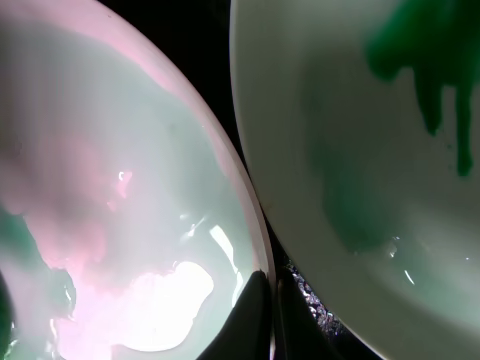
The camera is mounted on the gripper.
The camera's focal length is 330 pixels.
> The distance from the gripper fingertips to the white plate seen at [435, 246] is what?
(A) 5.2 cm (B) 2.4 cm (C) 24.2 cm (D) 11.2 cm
(A) 5.2 cm
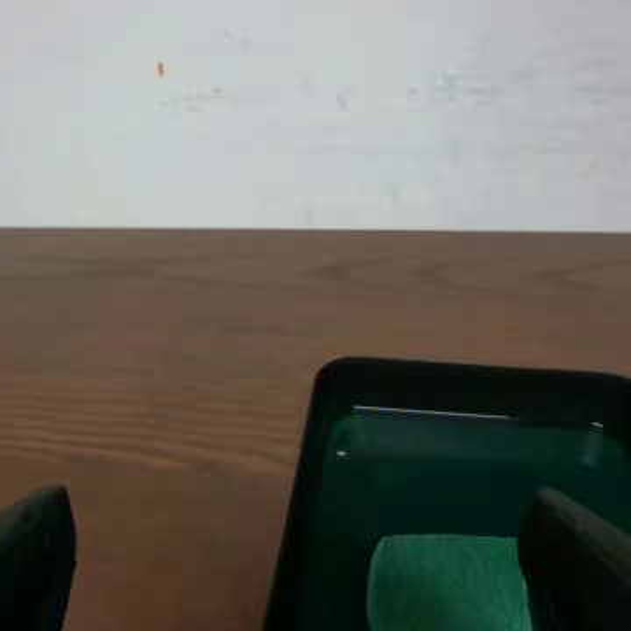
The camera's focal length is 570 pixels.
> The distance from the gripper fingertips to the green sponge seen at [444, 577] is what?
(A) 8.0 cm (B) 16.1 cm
(B) 16.1 cm
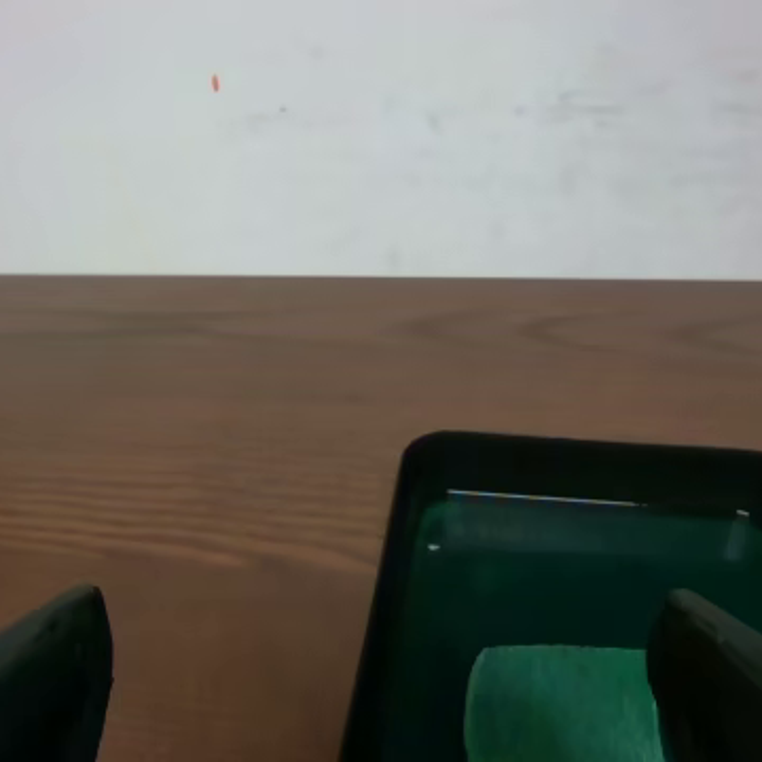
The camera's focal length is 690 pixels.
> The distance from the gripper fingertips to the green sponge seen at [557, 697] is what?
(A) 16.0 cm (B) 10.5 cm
(A) 16.0 cm
